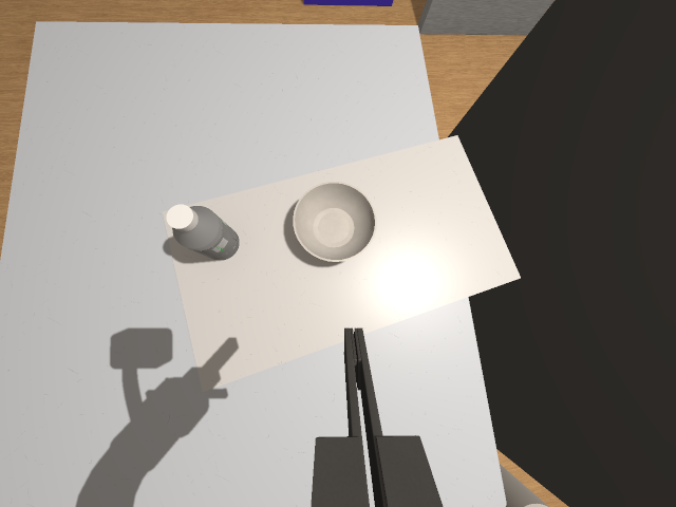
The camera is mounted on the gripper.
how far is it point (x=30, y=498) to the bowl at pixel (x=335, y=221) around 22.6 inches
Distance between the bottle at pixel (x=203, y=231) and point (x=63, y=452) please around 14.7 inches
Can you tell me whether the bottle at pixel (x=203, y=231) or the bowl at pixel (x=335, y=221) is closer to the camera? the bottle
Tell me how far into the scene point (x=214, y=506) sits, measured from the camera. around 14.3 inches
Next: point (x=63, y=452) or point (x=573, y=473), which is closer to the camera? point (x=63, y=452)
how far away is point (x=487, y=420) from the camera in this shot around 16.4 inches
